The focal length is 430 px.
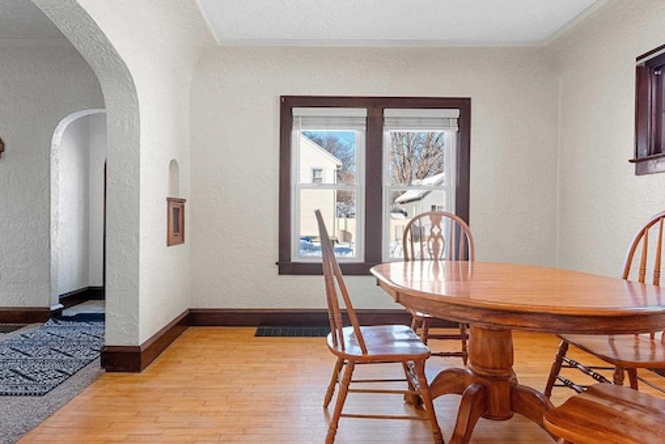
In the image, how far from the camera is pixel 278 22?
11.0ft

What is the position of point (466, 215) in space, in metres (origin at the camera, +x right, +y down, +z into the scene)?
(1.25, -0.06, 3.91)

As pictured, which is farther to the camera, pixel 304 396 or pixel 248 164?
pixel 248 164

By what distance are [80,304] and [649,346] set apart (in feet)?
17.5

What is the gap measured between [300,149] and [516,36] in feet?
7.00

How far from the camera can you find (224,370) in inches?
113

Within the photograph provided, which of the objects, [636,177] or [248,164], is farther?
[248,164]

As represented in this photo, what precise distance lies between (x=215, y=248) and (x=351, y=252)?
4.15 feet

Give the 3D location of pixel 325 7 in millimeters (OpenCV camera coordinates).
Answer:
(-51, -1574, 3096)

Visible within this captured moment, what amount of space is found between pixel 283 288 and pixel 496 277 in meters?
2.38

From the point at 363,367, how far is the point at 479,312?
166 cm

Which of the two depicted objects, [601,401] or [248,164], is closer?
[601,401]

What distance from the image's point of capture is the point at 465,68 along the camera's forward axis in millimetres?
3850

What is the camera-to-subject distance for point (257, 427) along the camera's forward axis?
2.10 meters

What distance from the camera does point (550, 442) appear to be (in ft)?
6.38

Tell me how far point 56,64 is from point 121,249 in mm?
2379

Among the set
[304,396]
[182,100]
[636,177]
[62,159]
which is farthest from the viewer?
[62,159]

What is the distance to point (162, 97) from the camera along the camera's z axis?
3.22 metres

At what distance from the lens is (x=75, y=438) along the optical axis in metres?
2.02

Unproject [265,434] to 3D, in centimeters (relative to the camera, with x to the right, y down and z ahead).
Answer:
(-32, 100, 204)

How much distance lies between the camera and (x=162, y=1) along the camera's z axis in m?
2.86

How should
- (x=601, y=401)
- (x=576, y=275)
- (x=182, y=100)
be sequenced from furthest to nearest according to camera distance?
(x=182, y=100) > (x=576, y=275) > (x=601, y=401)

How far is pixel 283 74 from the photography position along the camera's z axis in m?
3.89
